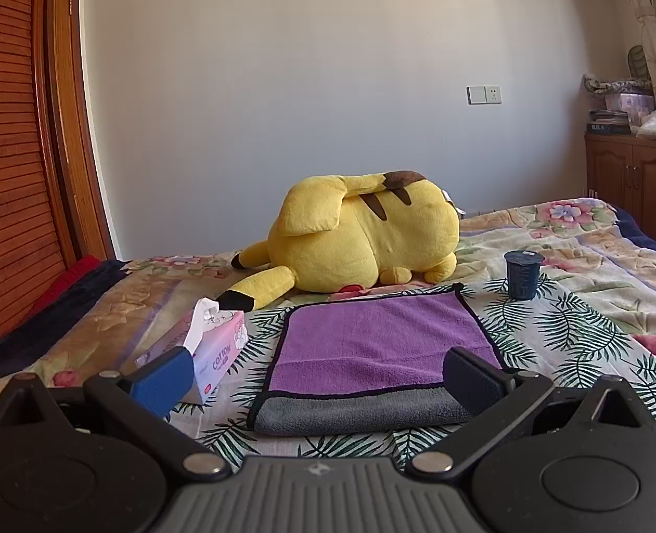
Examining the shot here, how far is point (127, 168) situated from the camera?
68.19 inches

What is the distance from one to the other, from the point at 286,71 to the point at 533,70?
3.978 ft

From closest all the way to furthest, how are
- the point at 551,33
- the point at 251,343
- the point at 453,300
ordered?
1. the point at 251,343
2. the point at 453,300
3. the point at 551,33

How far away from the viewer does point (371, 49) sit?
1.551m

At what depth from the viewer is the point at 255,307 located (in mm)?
676

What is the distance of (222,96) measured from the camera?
1.626 meters

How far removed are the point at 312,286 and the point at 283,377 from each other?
29.6cm

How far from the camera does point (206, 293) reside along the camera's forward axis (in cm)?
81.7

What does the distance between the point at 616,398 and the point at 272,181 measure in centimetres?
176.9

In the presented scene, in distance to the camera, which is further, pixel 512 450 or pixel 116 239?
pixel 116 239

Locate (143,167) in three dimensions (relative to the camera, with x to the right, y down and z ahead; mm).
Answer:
(-917, -490, 1732)

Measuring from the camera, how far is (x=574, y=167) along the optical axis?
1690mm

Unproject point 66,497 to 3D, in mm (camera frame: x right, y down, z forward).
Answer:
(-41, 37, 43)

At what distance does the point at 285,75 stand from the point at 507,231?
1.201 metres

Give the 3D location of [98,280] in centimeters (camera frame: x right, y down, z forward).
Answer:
(-55.7, 3.6, 82.3)

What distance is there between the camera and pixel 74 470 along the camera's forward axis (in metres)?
0.050

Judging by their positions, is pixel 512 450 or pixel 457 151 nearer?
pixel 512 450

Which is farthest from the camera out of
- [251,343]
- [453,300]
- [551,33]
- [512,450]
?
[551,33]

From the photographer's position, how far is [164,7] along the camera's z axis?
1458 mm

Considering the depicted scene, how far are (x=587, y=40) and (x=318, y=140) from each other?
1.585 meters

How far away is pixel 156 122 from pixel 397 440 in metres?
1.809

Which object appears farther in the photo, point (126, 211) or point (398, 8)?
point (126, 211)

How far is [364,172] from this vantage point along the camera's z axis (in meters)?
1.742
